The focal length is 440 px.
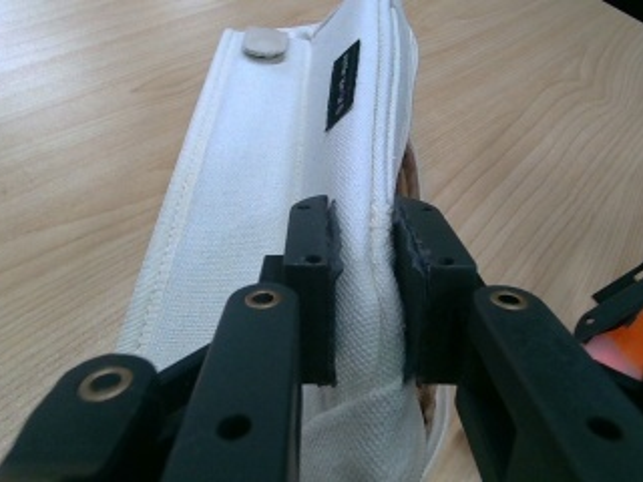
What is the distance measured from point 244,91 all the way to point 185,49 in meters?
0.065

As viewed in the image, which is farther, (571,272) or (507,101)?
(507,101)

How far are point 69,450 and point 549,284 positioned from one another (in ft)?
0.732

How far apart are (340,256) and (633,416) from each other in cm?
6.5

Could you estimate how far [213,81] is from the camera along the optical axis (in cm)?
24.5

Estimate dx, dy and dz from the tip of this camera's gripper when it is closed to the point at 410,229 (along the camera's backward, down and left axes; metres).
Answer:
(0.014, -0.005, -0.007)

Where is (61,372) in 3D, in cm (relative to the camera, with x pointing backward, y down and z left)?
(-15.6, 4.7, 9.2)

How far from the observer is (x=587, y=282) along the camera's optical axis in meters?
0.225

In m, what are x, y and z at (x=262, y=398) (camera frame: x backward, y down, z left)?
(-0.056, 0.020, 0.007)

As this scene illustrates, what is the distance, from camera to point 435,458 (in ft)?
0.531

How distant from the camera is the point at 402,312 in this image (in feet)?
0.315

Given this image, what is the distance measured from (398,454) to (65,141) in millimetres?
208

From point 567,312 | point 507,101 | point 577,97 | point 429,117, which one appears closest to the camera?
point 567,312

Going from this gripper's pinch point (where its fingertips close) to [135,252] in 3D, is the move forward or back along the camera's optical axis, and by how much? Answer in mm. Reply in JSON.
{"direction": "forward", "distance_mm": 76}

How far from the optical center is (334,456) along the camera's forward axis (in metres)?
0.096

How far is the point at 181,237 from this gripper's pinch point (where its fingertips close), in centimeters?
10.8

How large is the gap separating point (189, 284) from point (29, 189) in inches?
3.45

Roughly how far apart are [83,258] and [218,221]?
56 millimetres

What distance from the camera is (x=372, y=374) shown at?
0.299 ft

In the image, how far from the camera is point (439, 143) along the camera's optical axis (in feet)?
0.874

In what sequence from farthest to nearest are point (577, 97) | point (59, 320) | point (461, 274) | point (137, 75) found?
1. point (577, 97)
2. point (137, 75)
3. point (59, 320)
4. point (461, 274)

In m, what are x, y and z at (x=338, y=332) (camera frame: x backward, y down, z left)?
(-0.096, 0.020, -0.004)

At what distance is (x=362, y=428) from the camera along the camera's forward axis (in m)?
0.093

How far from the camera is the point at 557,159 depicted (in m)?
0.280

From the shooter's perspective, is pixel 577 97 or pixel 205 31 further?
pixel 577 97

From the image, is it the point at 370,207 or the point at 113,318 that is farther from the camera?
the point at 113,318

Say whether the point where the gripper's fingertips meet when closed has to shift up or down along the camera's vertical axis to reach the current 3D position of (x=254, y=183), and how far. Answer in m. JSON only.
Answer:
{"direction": "up", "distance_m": 0.029}
